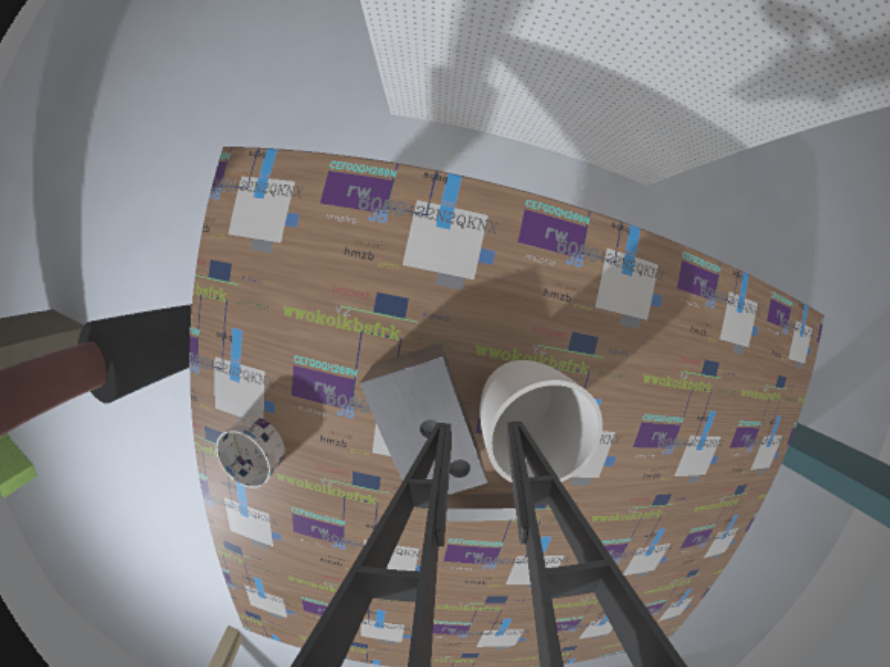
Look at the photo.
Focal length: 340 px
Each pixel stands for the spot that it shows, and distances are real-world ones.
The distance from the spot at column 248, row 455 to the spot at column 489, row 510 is 21.8 cm.
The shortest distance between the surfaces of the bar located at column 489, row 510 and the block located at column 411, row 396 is 3.1 cm.
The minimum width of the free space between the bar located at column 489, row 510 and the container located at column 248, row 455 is 14.4 cm.
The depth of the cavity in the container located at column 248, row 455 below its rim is 2.8 cm.
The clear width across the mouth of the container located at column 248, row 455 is 5.1 cm.
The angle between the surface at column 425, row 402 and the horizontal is 0°.
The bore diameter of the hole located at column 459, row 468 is 1.5 cm.
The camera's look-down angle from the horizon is 80°.
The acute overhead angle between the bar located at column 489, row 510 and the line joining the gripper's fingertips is 6°.
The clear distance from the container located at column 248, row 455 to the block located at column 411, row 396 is 10.5 cm.
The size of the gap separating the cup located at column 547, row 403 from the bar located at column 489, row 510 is 6.2 cm.
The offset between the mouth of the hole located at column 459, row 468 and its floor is 1.0 cm.
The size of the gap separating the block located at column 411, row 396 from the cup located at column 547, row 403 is 0.8 cm.
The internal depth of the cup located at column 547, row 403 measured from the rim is 7.3 cm.
